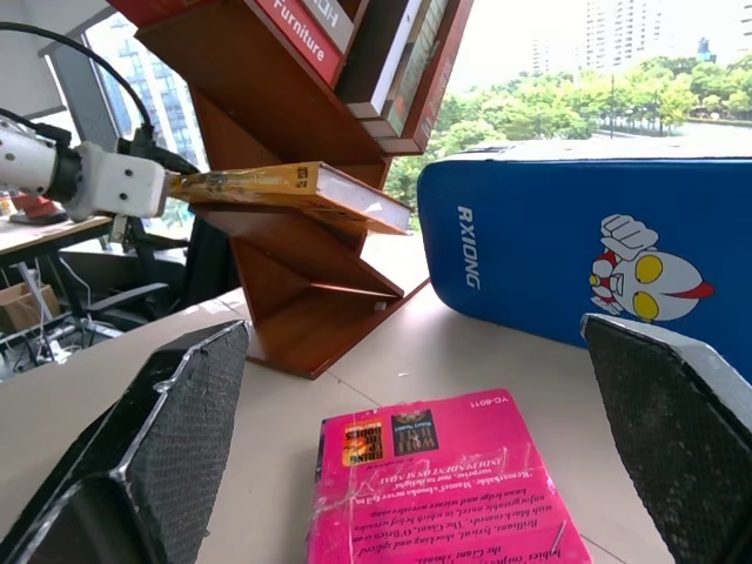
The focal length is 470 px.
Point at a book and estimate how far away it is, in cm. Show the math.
Pixel: (442, 481)
Endpoints: (315, 476), (549, 476)
Apparent size = 549 − 315 = 234 px
True size ≈ 15.1 cm
Depth = focal length × true size / apparent size = 470 × 15.1 / 234 = 30.3 cm
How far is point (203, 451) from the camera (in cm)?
7.5
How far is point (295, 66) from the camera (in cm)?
43.8
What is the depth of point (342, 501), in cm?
29.2
